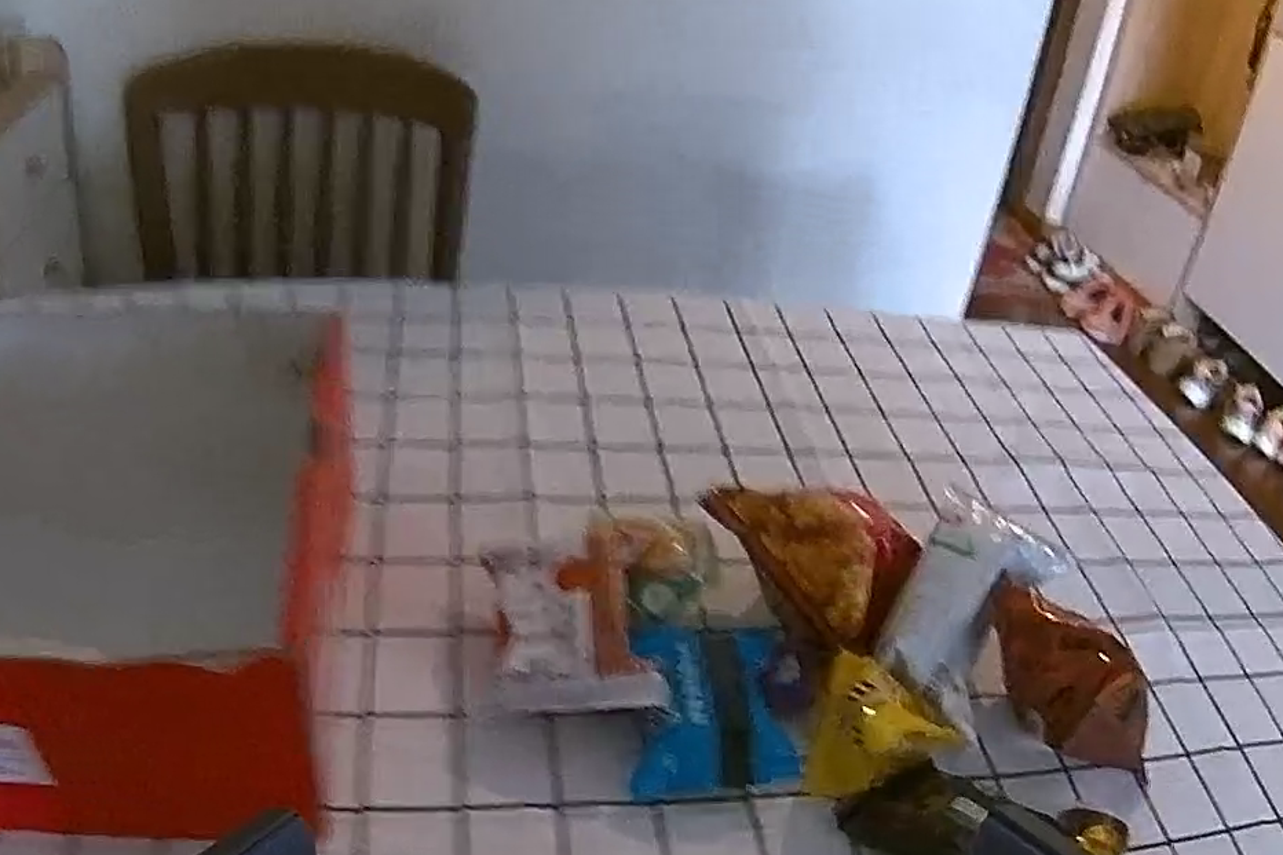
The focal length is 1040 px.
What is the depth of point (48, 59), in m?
0.947
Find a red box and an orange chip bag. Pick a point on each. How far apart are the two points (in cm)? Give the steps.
Red box: at (18, 569), depth ~ 41.7 cm
Orange chip bag: at (836, 556), depth ~ 41.9 cm
Offset in the image plane ~ 37.0 cm
Depth offset = 41.9 - 41.7 = 0.2 cm
Distance = sqrt(offset in the image plane**2 + depth offset**2) = sqrt(37.0**2 + 0.2**2) = 37.0 cm
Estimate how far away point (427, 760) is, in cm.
38.3
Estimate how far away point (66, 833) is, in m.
0.327
